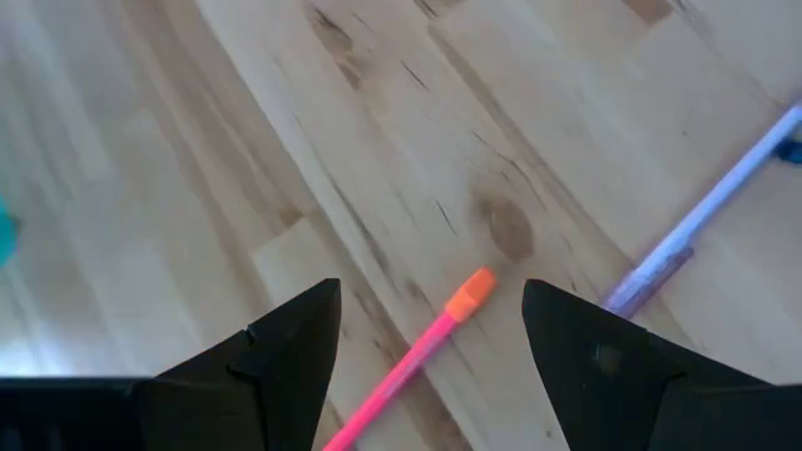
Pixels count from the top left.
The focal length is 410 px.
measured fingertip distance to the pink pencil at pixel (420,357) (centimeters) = 7.3
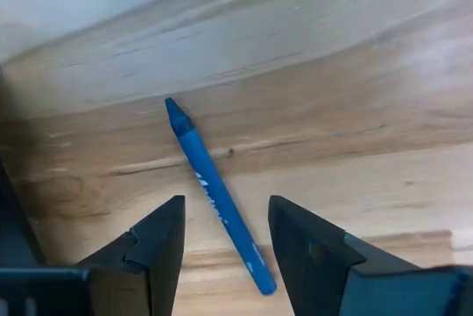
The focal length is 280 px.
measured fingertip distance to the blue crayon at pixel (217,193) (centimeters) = 0.9
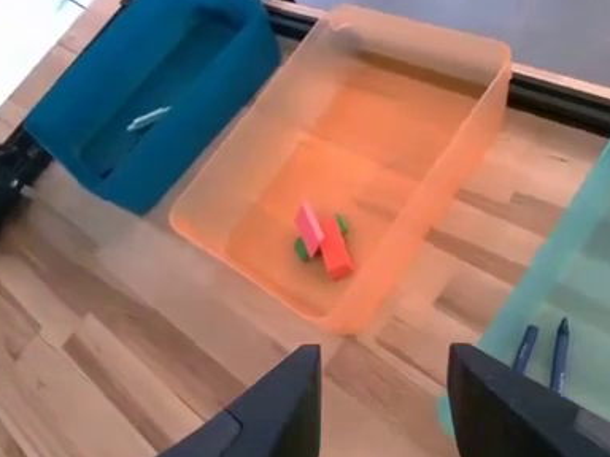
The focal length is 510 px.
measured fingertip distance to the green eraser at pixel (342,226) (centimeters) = 34.2
